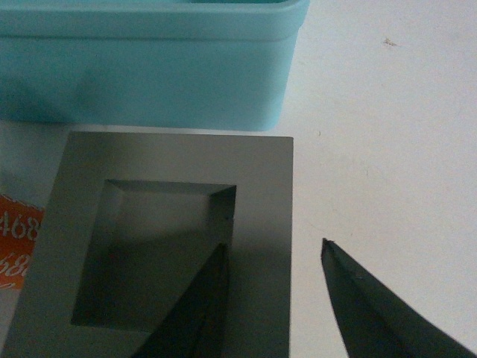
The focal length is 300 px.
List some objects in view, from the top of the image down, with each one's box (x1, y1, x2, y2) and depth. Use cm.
- light blue plastic container: [0, 0, 309, 131], 13.5 cm
- gray square box: [1, 133, 293, 358], 10.8 cm
- orange stencil: [0, 194, 44, 289], 14.4 cm

